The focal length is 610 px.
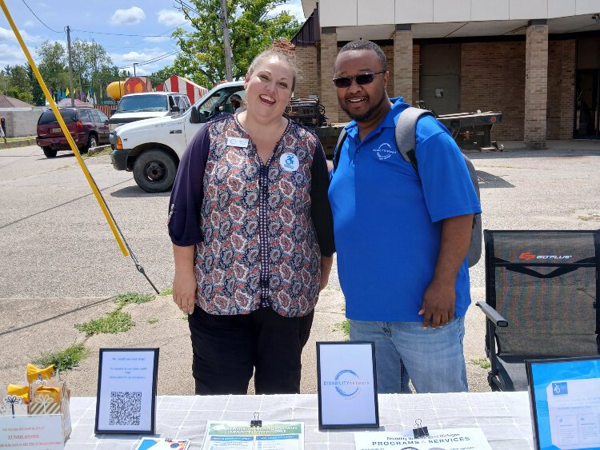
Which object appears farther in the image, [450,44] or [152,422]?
[450,44]

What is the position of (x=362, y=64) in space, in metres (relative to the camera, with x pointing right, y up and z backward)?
(0.23, 0.59, -2.22)

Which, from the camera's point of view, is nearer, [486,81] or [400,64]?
[400,64]

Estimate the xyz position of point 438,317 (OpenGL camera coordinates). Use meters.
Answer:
(0.50, -0.33, -2.19)

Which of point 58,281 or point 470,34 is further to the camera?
point 470,34

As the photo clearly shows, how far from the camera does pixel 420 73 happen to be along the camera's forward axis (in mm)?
21438

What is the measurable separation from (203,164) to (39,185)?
42.7 ft

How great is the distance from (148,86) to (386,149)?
81.3ft

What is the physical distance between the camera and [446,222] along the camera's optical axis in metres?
2.14

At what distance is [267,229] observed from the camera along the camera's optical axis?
238 cm

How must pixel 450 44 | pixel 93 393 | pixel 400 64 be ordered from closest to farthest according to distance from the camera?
pixel 93 393, pixel 400 64, pixel 450 44

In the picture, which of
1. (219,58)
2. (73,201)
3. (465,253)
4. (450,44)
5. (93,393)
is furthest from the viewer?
(219,58)

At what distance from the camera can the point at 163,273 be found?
632cm

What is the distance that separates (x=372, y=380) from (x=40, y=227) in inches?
327

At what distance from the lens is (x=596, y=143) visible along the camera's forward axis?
2066cm

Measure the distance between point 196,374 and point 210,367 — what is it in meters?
0.10

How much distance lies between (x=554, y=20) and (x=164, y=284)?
16.6 meters

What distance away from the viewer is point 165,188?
38.7 feet

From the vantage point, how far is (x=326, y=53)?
1736 centimetres

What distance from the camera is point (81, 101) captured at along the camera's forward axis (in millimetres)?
56438

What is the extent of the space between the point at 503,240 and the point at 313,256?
48.0 inches

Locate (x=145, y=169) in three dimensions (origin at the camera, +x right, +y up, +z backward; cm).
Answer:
(-299, 108, -1174)

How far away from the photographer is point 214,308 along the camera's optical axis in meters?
2.42
